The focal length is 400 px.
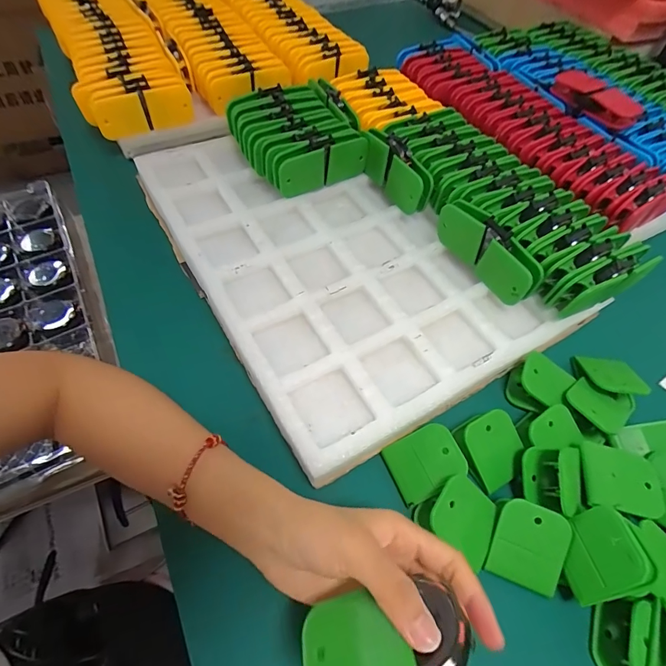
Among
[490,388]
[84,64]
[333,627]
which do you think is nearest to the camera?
[333,627]

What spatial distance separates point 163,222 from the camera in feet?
1.437

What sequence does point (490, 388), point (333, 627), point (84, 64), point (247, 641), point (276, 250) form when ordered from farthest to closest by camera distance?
point (84, 64)
point (276, 250)
point (490, 388)
point (247, 641)
point (333, 627)

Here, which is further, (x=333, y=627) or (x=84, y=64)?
(x=84, y=64)

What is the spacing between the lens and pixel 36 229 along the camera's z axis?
52.4cm

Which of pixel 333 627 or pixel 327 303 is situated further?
pixel 327 303

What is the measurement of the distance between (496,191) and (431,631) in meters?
0.387

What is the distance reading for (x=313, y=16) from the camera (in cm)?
61.0

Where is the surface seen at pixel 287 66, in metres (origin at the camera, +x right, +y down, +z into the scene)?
(-0.063, -0.373, 0.561)

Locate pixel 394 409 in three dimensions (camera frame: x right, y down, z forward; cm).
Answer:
(4.9, 6.1, 31.9)

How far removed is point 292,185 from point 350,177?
0.079 m

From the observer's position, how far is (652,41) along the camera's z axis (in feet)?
2.278

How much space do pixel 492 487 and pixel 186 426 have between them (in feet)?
0.783

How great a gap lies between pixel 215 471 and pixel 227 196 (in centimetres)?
31.9

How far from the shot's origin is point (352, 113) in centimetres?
49.6

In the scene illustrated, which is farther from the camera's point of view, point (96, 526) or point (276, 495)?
point (96, 526)

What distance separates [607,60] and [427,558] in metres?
0.769

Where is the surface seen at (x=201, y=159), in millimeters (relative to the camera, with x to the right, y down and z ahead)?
(-160, -211, 487)

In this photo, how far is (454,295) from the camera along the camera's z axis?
390mm

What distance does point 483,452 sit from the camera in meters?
0.318

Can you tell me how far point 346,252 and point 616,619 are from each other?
35.4cm

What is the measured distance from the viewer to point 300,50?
1.886ft

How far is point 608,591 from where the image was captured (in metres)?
0.252
